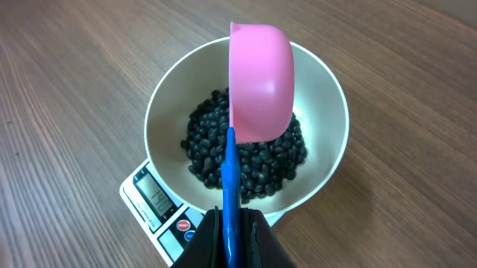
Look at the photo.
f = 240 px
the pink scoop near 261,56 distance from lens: 12 centimetres.
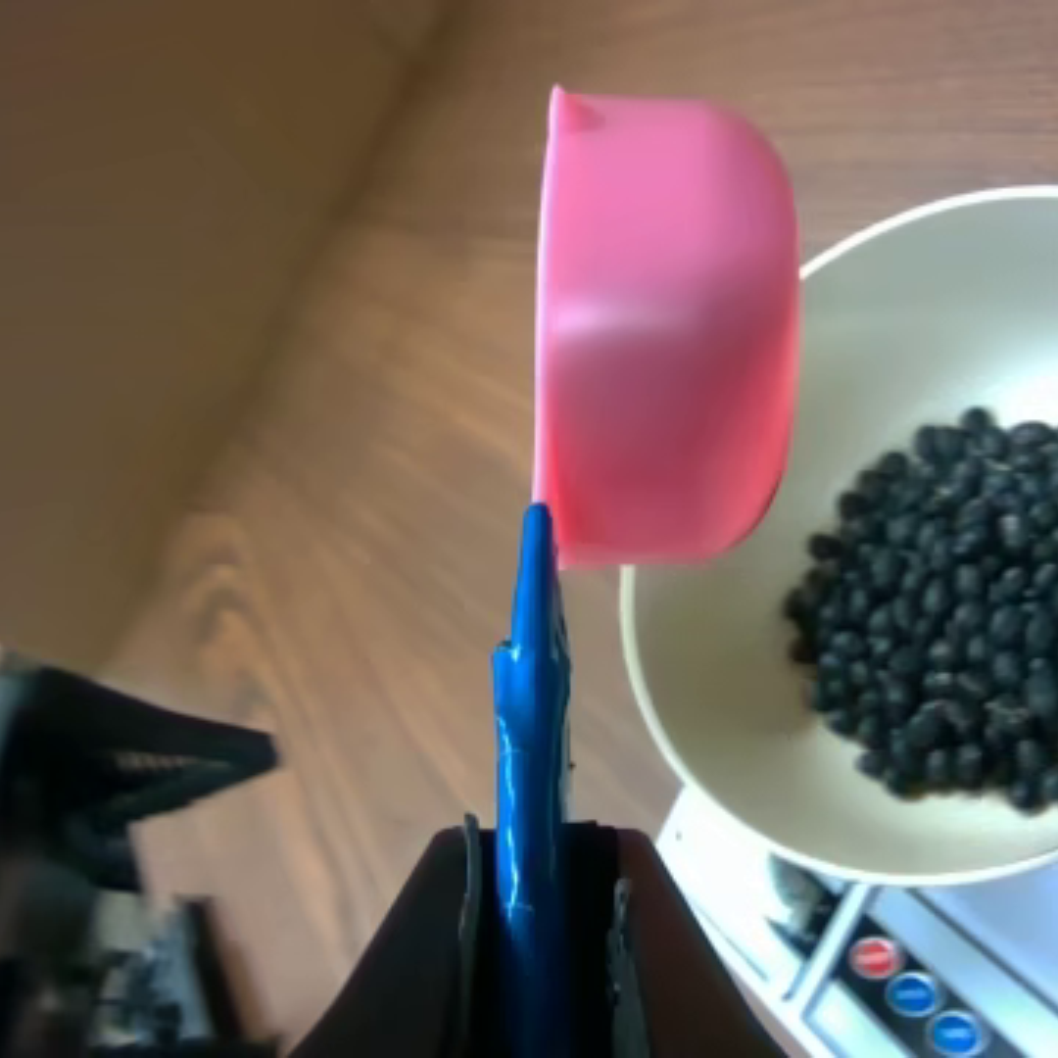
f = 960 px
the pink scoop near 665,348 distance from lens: 12 centimetres.
